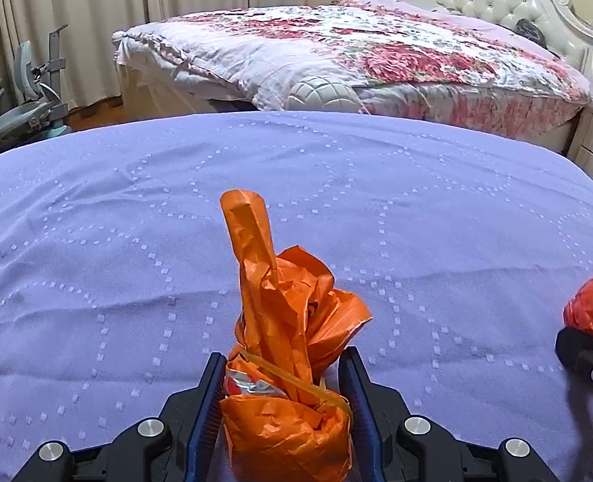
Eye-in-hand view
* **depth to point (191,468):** 6.0 centimeters
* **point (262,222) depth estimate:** 9.6 centimeters
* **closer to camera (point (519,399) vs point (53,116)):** point (519,399)
